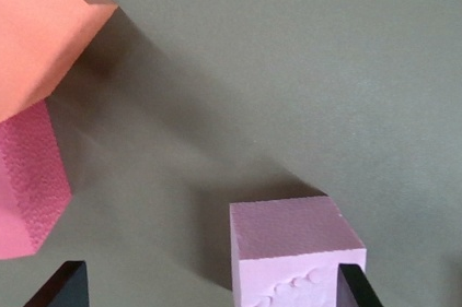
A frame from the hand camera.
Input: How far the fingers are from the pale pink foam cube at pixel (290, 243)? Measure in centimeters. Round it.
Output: 6
